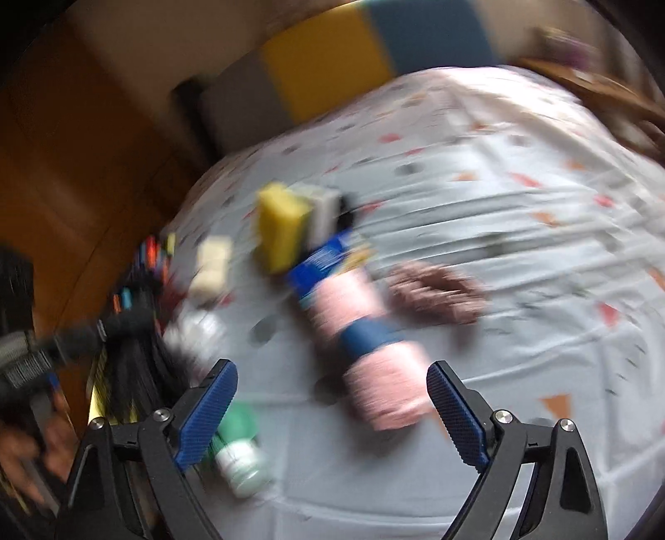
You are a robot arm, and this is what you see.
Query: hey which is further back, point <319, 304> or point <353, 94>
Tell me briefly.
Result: It would be point <353, 94>.
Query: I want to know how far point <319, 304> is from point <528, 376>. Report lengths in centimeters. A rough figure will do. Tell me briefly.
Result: Looks like 16 cm.
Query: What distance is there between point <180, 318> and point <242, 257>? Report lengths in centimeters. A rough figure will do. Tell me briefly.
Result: Roughly 13 cm in a straight line.
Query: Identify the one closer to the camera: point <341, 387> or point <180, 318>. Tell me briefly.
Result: The nearer one is point <341, 387>.
